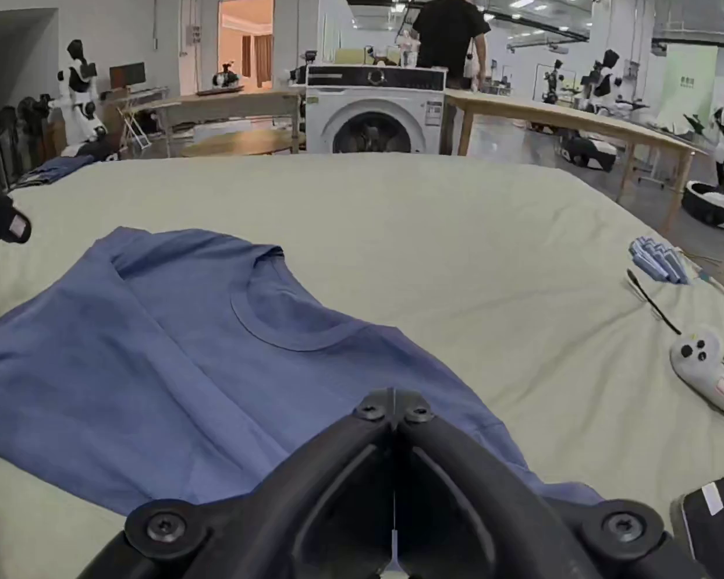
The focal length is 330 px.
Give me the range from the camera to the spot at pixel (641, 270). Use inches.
Approximately 16.8 inches.
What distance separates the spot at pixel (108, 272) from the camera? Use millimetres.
Looks like 362 millimetres.
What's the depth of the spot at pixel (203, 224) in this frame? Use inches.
I'd say 20.5 inches.
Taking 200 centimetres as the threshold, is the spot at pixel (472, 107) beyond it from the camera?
No
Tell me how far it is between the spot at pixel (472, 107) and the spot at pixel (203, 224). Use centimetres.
Somewhere around 120.2 centimetres.
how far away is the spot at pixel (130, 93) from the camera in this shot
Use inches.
The depth is 145.1 inches.
